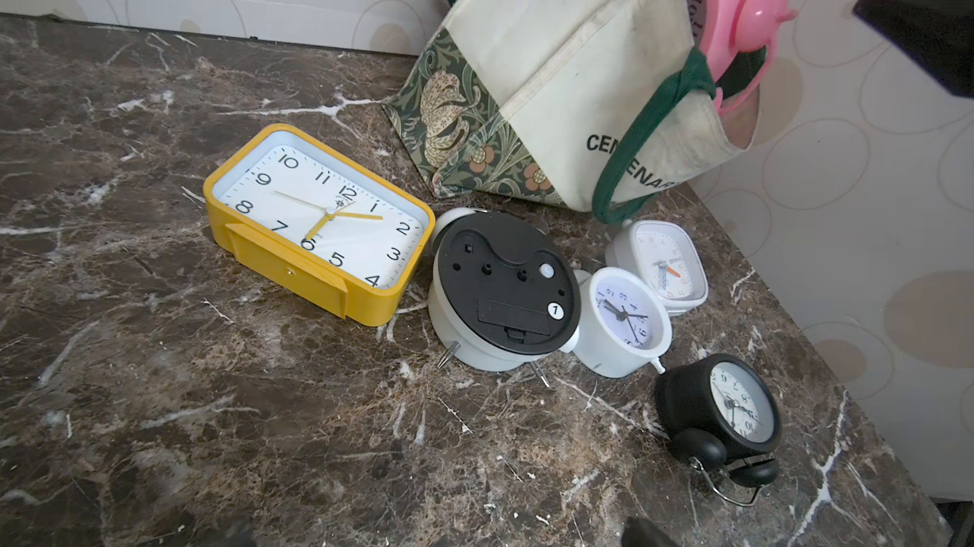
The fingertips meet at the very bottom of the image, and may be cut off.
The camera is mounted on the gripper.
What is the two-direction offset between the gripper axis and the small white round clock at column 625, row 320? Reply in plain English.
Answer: The in-plane displacement from the gripper axis to the small white round clock at column 625, row 320 amounts to 167 mm to the right and 56 mm down.
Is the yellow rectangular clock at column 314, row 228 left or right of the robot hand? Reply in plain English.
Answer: left
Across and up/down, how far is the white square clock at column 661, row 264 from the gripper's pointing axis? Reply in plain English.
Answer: The sideways and vertical offset from the gripper's axis to the white square clock at column 661, row 264 is 227 mm to the right and 28 mm down.
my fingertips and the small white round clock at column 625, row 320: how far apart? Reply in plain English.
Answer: It's 297 mm.
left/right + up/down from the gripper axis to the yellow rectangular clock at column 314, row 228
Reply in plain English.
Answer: The gripper should go 89 mm to the left and 27 mm up.
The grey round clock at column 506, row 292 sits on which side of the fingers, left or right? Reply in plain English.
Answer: Looks like right.
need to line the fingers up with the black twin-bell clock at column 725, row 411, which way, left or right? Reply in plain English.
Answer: Looks like right.
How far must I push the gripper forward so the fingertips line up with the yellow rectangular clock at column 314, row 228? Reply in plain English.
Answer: 208 mm from the fingertips.
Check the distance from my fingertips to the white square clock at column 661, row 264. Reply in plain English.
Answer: Distance is 380 mm.
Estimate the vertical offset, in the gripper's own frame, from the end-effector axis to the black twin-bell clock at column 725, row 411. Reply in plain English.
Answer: In the gripper's own frame, the vertical correction needed to align with the black twin-bell clock at column 725, row 411 is 105 mm down.
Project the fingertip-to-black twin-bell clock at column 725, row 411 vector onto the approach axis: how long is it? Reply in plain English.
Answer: About 180 mm, forward only.
